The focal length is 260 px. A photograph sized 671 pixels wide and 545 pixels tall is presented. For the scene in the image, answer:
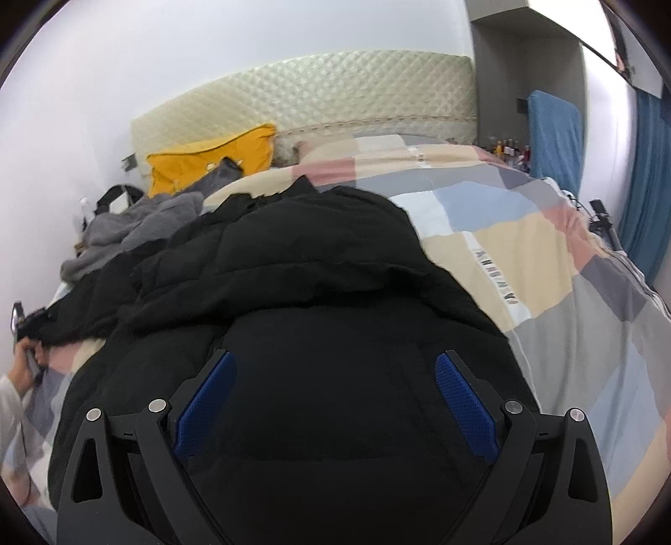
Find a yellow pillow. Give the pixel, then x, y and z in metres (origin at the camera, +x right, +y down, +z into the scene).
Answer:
(218,154), at (-0.468, -0.509, 0.889)

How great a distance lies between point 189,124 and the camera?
892 mm

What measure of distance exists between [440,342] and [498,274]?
0.188 metres

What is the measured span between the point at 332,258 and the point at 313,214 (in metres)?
0.074

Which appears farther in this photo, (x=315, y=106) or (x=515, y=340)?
(x=315, y=106)

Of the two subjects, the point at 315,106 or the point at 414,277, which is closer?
the point at 414,277

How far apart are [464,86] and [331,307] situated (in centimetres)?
124.0

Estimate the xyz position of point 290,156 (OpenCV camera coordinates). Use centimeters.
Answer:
(-18.5, -53.6, 102.3)

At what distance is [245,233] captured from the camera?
0.987 ft

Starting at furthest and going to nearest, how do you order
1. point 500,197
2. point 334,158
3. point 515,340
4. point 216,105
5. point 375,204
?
point 216,105 → point 334,158 → point 500,197 → point 375,204 → point 515,340

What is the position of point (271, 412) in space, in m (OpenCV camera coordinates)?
(-0.043, 0.093, 0.159)

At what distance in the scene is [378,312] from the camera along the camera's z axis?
0.256 meters

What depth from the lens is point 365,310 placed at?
257mm

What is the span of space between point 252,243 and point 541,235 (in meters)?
0.503

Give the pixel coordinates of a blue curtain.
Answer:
(646, 180)

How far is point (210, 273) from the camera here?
0.892ft

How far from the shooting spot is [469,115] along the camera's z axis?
0.908 m

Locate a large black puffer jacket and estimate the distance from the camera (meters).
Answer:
(302, 293), 0.253 meters

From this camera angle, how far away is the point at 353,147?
2.632 ft

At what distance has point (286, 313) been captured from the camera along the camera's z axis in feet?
0.807

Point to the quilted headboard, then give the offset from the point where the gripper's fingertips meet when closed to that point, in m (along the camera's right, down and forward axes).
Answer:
(315, 92), offset (-0.077, -0.825, 0.745)

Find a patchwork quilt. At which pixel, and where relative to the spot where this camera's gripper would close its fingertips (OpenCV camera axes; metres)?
[545,260], offset (0.352, -0.068, 0.191)
